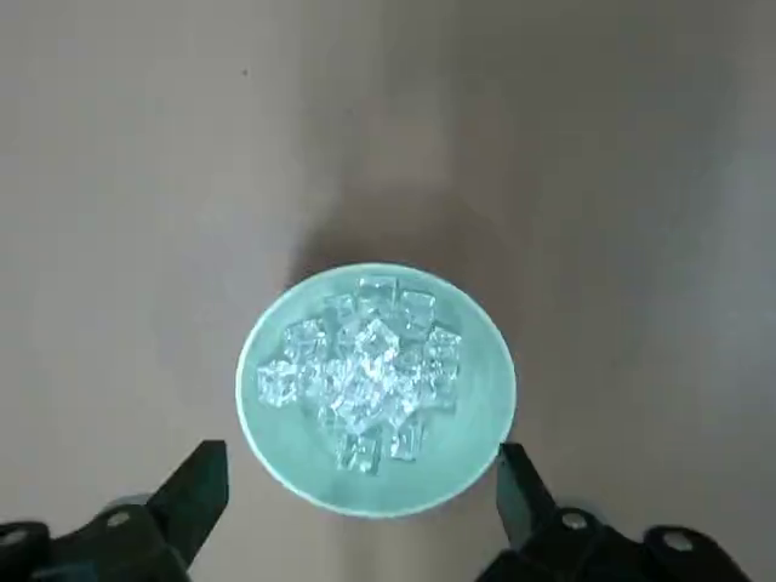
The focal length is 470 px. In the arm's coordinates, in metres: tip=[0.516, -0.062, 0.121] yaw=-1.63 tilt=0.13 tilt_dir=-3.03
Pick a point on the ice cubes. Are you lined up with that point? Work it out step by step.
Ice cubes: pixel (370, 375)
Where the gripper would land: (373, 345)
Gap right in the image ~ -0.003 m
Gap up in the image ~ -0.017 m
Image right, in the arm's axes = (cos(yaw), sin(yaw)) = (cos(-1.63), sin(-1.63)) = (-0.059, -0.998)
Image up, in the arm's axes = (-sin(yaw), cos(yaw)) = (0.998, -0.059)
Move = gap right * image right + gap up * image up = -0.003 * (-0.059, -0.998) + (-0.017) * (0.998, -0.059) = (-0.017, 0.004) m
New position = tip + move = (0.516, -0.062) + (-0.017, 0.004) = (0.499, -0.058) m
Length of the move = sqrt((-0.017)**2 + 0.004**2) = 0.017 m
Lined up (within 0.02 m)? 0.017 < 0.02, so yes
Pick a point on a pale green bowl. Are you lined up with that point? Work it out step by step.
Pale green bowl: pixel (372, 490)
Where the gripper would land: (373, 345)
Gap right in the image ~ -0.002 m
Gap up in the image ~ -0.082 m
Image right, in the arm's axes = (cos(yaw), sin(yaw)) = (cos(-1.63), sin(-1.63)) = (-0.059, -0.998)
Image up, in the arm's axes = (-sin(yaw), cos(yaw)) = (0.998, -0.059)
Move = gap right * image right + gap up * image up = -0.002 * (-0.059, -0.998) + (-0.082) * (0.998, -0.059) = (-0.082, 0.007) m
New position = tip + move = (0.516, -0.062) + (-0.082, 0.007) = (0.434, -0.055) m
Length of the move = sqrt((-0.082)**2 + 0.007**2) = 0.082 m
Lined up (within 0.02 m)? 0.082 >= 0.02, so no
